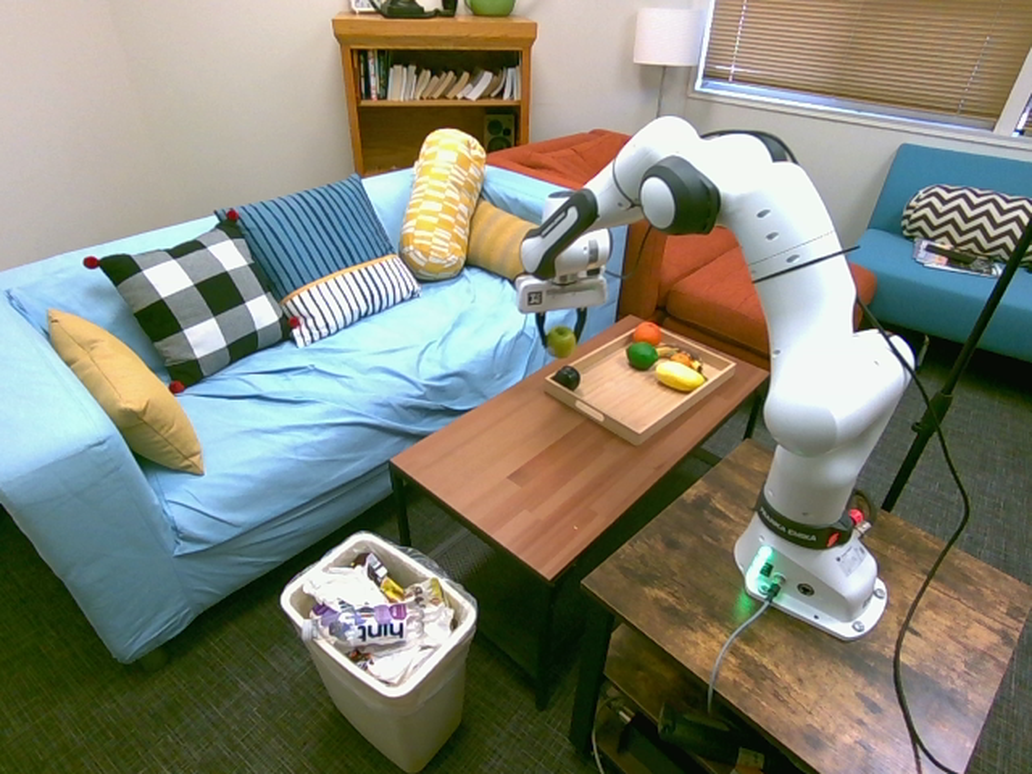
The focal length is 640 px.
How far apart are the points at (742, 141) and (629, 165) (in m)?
0.174
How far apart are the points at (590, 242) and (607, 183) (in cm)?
18.7
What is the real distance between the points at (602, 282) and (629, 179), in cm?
40.6
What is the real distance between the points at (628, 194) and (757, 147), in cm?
20.8
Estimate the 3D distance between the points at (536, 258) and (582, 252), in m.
0.091
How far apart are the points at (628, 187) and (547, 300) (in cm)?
42.2
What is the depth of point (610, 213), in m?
1.037
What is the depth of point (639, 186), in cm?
97.2
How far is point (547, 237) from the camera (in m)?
1.145
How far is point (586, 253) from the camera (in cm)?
120.5
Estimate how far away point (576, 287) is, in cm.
138.0
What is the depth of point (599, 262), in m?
1.232
